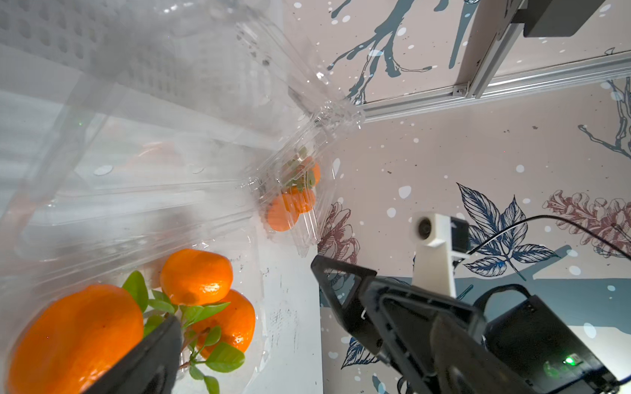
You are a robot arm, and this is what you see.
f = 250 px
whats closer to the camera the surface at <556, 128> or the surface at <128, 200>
the surface at <128, 200>

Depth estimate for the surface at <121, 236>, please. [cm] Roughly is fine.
approximately 20 cm

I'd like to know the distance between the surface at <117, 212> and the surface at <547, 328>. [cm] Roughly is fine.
approximately 36 cm

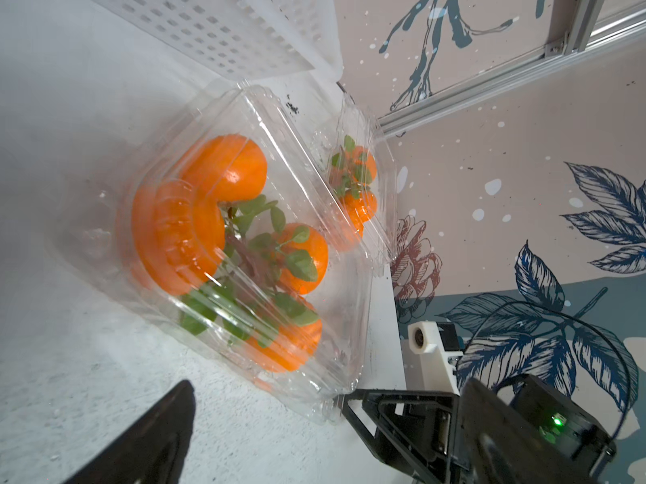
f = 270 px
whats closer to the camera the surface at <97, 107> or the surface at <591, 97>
the surface at <97, 107>

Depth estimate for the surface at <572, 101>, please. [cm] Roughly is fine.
approximately 52 cm

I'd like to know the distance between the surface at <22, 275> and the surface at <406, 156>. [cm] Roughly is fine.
approximately 70 cm

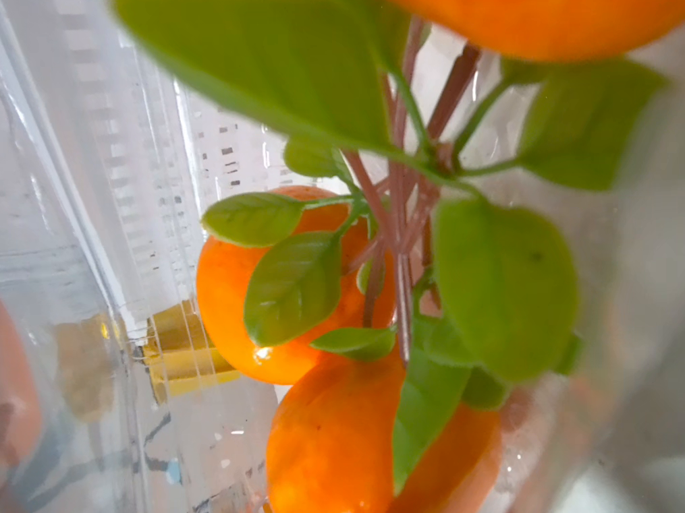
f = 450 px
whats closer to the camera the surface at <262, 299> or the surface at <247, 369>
the surface at <262, 299>

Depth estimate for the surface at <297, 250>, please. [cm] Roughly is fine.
approximately 11 cm

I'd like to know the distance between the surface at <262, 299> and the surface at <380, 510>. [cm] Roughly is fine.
approximately 5 cm

